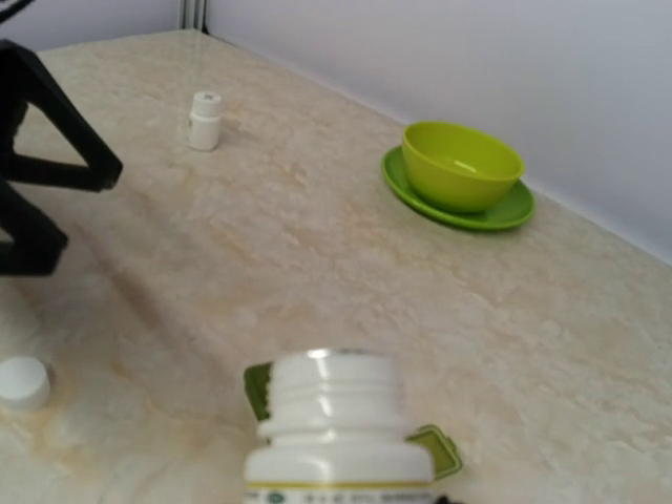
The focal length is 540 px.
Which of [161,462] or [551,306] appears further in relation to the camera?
[551,306]

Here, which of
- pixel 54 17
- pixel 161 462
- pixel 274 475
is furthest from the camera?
pixel 54 17

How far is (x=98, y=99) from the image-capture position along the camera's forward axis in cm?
55.5

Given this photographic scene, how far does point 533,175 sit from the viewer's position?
58.9 cm

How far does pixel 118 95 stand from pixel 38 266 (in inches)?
18.65

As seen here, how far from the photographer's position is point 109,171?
0.24 meters

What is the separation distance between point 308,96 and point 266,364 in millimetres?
461

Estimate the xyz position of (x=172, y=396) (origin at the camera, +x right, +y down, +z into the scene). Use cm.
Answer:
(-8.4, 7.6, 27.3)

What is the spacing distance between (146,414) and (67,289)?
0.11 metres

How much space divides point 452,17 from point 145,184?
39.6 cm

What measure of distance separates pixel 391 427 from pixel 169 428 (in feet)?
0.66

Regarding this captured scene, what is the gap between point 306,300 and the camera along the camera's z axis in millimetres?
353

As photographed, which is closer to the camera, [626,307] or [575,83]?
[626,307]

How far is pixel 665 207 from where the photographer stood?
501mm

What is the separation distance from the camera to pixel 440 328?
35.4 cm

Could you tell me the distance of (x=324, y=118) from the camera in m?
0.61

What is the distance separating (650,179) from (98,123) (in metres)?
0.57

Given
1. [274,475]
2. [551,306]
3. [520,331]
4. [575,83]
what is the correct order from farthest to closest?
1. [575,83]
2. [551,306]
3. [520,331]
4. [274,475]

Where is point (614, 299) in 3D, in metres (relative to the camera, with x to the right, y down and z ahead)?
(0.239, 0.040, 0.418)

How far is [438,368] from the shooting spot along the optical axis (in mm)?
324

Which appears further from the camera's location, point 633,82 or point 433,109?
point 433,109

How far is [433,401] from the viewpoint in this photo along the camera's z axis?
301 millimetres

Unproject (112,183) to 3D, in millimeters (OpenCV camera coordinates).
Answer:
(-106, -34, 249)
